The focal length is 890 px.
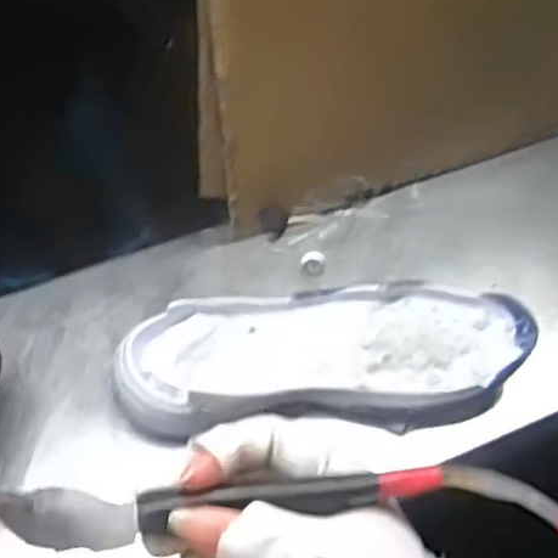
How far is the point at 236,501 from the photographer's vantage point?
319 mm

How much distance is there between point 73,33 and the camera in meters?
0.697

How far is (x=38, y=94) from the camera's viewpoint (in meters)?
0.708

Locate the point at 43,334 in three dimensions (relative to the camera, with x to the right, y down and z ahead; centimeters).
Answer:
(-16.5, 3.9, 62.2)

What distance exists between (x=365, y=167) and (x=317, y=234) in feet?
0.219

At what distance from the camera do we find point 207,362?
1.856 feet

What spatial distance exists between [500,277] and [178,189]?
26.3 centimetres

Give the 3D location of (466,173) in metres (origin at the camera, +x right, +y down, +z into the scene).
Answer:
(0.149, -0.084, 0.708)

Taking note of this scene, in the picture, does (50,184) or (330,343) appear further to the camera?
(50,184)

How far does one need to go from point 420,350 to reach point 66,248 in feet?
0.978

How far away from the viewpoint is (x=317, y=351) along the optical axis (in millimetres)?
603

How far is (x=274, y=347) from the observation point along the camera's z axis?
1.969 ft

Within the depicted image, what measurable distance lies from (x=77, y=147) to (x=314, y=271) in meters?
0.215

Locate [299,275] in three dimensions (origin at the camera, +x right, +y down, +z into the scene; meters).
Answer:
(0.015, -0.002, 0.664)

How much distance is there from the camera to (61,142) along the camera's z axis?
2.342 ft

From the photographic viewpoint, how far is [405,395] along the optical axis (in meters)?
0.582

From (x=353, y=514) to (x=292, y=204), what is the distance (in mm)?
373

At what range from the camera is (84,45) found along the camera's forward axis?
2.296 feet

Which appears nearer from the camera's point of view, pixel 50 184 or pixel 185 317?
pixel 185 317

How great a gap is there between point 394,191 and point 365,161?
33 millimetres

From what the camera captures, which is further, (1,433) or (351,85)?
(351,85)
